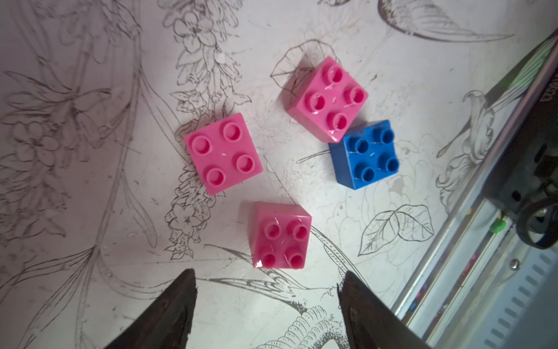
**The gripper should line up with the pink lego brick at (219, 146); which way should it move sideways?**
Left

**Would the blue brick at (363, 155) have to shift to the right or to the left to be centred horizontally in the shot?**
Left

